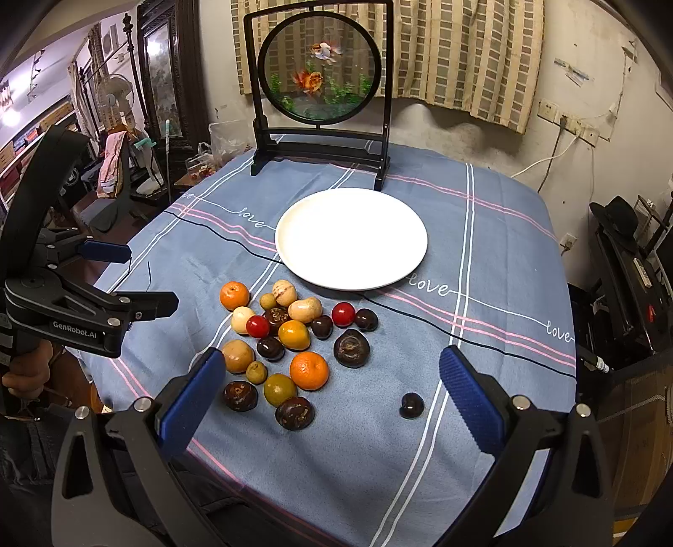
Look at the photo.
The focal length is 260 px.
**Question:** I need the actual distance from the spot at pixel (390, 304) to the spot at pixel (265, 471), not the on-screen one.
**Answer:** around 11.0 in

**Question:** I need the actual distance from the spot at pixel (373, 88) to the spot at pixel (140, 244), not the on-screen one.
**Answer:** around 24.8 in

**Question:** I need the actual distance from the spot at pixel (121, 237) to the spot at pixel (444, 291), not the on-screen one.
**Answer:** around 90.4 in

